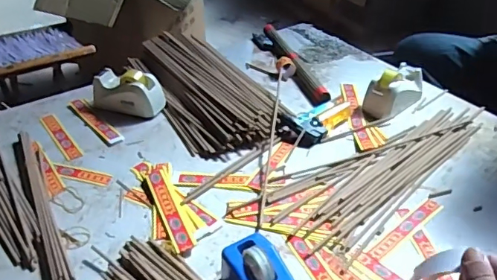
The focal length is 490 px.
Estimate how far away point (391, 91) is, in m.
0.792
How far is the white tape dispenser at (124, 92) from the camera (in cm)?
81.9
